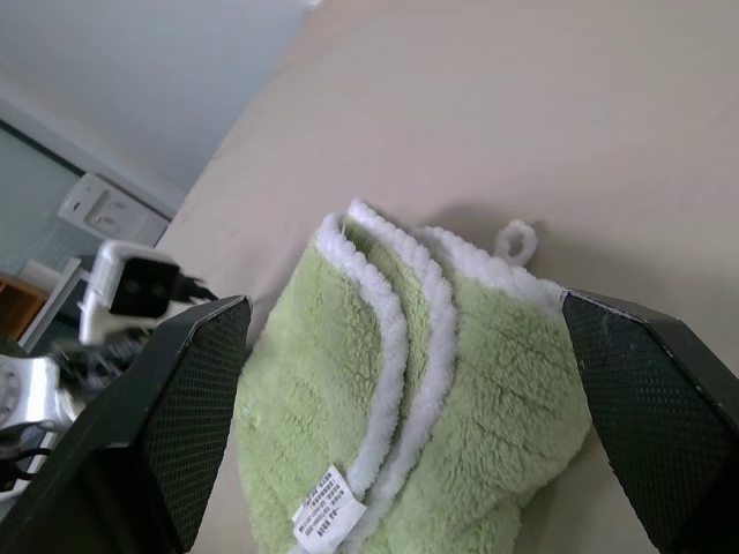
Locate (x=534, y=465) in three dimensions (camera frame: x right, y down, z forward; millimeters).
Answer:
(43, 48, 114)

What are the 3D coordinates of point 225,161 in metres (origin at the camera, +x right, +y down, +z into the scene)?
(-0.213, -0.178, 0.704)

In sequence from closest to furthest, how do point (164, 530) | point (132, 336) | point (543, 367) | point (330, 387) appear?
point (164, 530), point (543, 367), point (330, 387), point (132, 336)

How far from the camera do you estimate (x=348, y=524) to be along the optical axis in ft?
0.449

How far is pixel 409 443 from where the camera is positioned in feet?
0.432

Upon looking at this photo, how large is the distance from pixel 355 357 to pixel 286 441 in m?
0.051

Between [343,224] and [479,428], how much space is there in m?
0.092

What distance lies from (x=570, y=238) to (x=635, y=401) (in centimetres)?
10.8

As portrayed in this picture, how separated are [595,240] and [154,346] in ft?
0.489

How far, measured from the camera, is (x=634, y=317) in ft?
0.243

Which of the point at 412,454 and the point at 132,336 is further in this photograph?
the point at 132,336

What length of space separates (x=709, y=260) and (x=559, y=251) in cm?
4.9

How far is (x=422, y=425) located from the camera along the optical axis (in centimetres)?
13.0

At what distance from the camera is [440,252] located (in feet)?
0.485

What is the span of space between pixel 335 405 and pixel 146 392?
0.102 metres

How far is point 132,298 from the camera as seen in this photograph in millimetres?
289

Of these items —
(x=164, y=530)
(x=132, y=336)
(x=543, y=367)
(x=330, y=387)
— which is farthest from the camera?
(x=132, y=336)

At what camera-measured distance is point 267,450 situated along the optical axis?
0.608 feet

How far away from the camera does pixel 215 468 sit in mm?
80

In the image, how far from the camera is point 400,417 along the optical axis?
136mm

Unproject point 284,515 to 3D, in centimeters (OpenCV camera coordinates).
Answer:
(-2.8, 8.6, 16.3)

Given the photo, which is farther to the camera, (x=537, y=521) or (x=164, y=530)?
(x=537, y=521)
